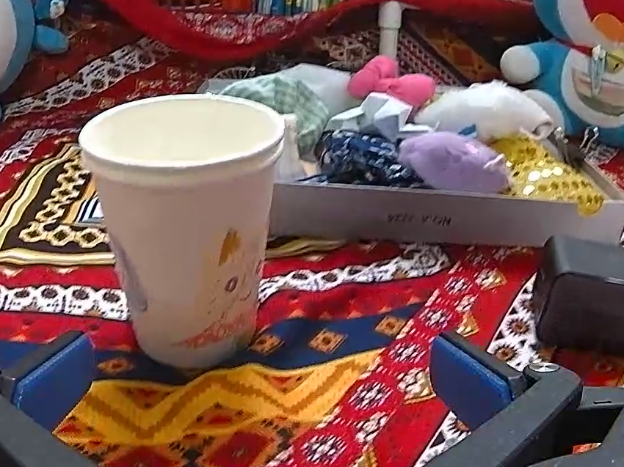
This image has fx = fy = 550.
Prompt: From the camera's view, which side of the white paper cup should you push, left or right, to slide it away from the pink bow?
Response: right

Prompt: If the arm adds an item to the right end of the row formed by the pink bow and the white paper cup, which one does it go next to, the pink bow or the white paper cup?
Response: the pink bow

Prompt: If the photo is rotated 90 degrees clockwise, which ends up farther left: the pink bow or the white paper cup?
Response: the white paper cup

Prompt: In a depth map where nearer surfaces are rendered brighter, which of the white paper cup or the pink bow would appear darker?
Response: the pink bow

